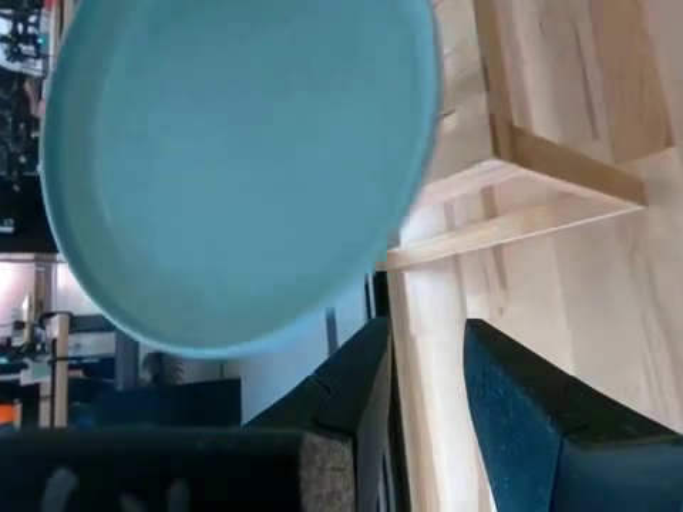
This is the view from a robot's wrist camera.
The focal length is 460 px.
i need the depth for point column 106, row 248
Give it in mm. About 214 millimetres.
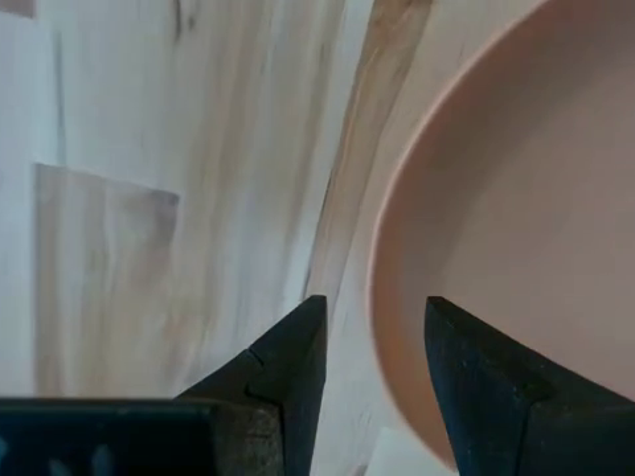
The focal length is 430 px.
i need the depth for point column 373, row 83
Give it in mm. About 130 millimetres.
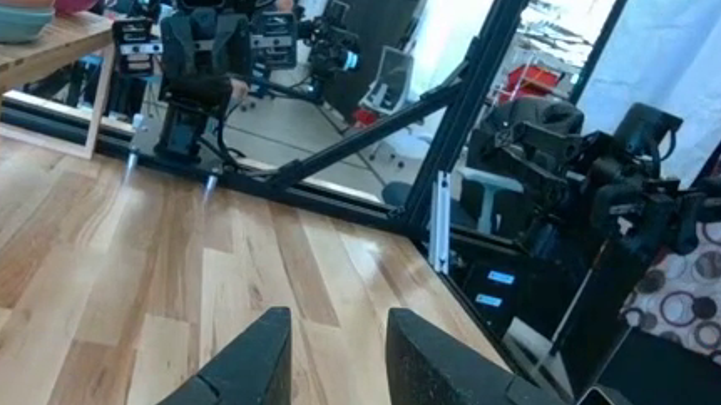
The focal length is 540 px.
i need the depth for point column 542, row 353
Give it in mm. About 2941 millimetres.
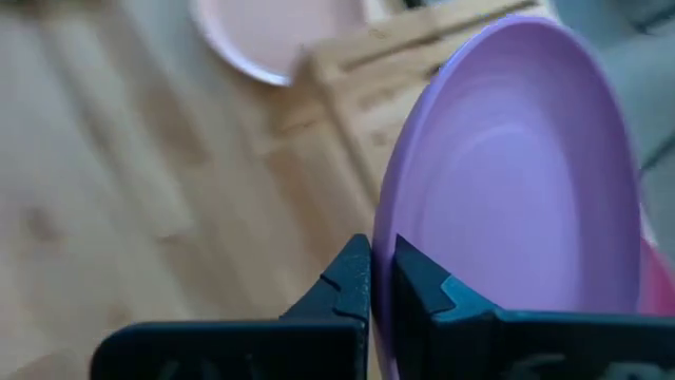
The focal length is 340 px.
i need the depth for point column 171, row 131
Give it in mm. About 339 millimetres.
